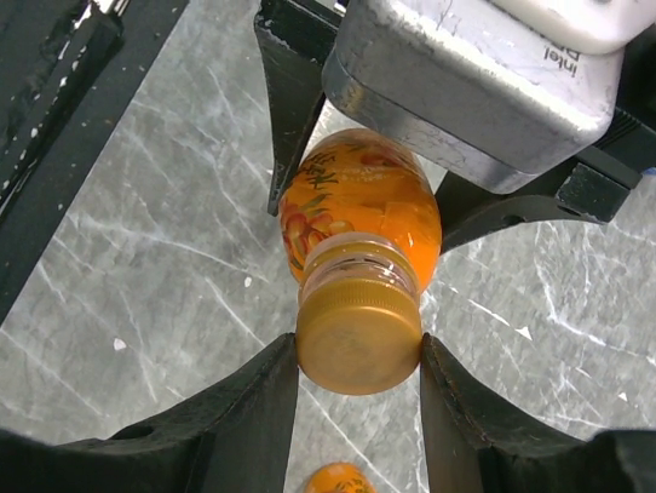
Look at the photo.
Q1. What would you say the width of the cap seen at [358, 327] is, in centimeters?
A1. about 4 cm

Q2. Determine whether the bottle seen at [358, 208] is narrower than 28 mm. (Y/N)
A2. N

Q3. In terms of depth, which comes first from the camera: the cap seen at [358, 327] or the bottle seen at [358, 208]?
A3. the cap

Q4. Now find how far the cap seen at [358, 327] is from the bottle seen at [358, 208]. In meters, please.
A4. about 0.05 m

